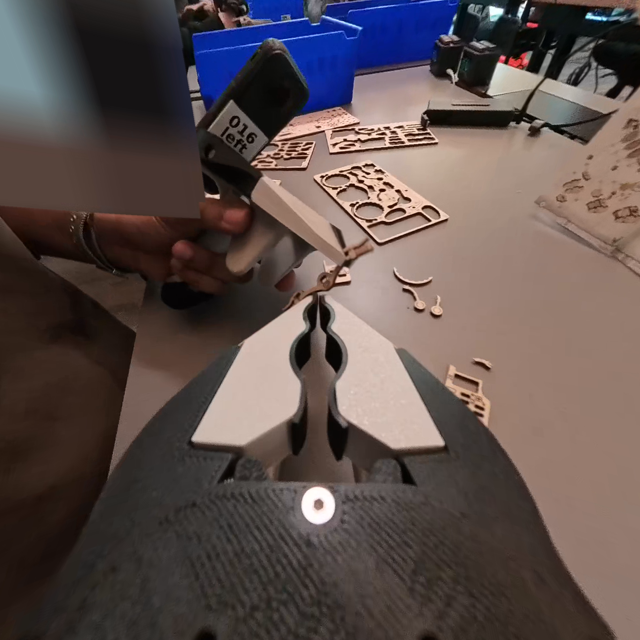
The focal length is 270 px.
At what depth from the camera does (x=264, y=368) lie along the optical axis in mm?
86

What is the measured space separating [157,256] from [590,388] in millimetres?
320

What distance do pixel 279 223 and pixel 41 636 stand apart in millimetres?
151

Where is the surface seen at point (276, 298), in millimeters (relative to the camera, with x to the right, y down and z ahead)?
(-39, -19, 241)

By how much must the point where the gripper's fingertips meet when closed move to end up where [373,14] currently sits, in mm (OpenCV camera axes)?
(124, -692, 467)

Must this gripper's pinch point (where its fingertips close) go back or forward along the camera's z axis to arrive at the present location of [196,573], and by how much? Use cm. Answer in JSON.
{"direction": "back", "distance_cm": 11.1}

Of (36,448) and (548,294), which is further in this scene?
(548,294)

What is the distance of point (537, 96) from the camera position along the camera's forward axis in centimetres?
49.5

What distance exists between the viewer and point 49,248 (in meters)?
0.233

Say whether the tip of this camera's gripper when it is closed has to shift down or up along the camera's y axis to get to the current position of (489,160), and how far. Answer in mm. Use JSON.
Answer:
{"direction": "up", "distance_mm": 203}

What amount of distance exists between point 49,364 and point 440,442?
0.238 m

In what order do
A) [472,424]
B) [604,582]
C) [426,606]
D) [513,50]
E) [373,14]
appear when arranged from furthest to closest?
[513,50]
[373,14]
[604,582]
[472,424]
[426,606]

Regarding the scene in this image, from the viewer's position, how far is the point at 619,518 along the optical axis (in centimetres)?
13.6

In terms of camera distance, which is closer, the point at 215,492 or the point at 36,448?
the point at 215,492

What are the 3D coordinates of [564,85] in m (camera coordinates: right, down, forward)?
(0.477, -0.459, 0.525)

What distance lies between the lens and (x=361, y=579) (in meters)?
0.041

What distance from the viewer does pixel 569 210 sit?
261 mm

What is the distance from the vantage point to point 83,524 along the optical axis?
15.0 cm

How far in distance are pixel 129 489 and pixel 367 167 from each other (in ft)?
1.379

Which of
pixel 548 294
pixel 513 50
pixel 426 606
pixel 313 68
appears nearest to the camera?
pixel 426 606

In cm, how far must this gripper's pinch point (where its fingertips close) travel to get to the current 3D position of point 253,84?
16.7

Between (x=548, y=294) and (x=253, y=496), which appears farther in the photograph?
(x=548, y=294)

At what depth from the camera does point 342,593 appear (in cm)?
4.0

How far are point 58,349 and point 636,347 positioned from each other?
16.11 inches

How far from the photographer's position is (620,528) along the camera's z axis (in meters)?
0.134

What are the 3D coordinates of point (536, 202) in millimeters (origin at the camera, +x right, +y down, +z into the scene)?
(226, -123, 281)

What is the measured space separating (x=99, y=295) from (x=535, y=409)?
5.444 ft
